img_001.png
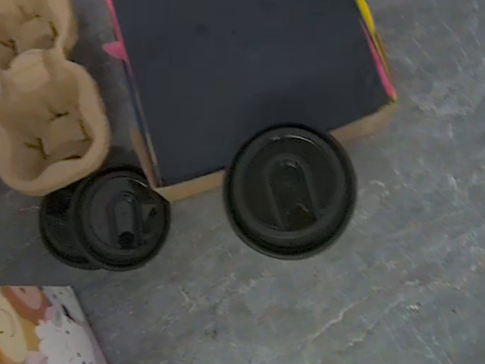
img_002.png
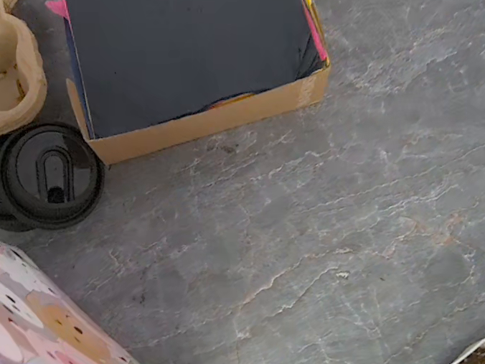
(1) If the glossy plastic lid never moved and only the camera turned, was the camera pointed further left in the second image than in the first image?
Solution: no
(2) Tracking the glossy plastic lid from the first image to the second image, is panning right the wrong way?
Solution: yes
